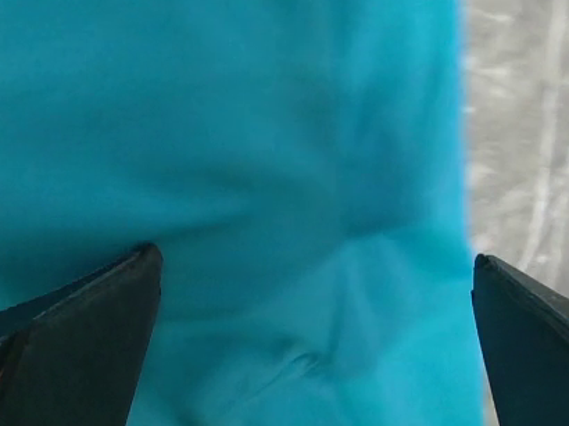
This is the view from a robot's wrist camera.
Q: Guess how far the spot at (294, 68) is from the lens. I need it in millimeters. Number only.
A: 166
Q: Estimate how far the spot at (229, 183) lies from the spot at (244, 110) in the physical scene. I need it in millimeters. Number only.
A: 22
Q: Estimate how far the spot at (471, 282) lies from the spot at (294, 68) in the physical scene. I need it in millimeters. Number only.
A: 122
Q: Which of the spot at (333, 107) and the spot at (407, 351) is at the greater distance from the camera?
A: spot at (407, 351)
